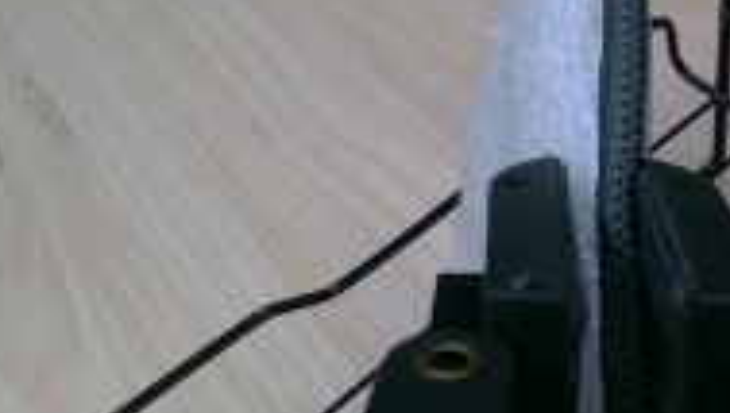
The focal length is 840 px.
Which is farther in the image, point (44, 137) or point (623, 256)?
point (44, 137)

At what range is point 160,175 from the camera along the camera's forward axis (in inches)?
12.62

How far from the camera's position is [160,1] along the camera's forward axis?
0.389 metres

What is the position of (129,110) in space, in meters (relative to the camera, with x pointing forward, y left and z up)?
(0.348, 0.090, 0.038)

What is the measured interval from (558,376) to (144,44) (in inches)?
12.88

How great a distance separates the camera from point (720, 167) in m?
0.246

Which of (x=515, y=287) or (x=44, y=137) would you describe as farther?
(x=44, y=137)

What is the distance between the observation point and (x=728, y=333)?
70mm

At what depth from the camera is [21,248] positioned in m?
0.319

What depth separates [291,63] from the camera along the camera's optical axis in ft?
1.111

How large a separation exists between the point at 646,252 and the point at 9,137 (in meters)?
0.321

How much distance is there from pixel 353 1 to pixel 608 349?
0.283 metres

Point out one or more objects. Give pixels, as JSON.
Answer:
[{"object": "slipper", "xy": [546, 52]}]

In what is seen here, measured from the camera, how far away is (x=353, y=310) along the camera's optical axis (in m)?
0.261

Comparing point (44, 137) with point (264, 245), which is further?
point (44, 137)

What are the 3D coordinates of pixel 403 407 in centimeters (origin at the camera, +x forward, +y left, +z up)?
(6.7, -0.3, -1.6)

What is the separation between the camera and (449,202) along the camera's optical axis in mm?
273

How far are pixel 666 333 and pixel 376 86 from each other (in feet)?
0.808
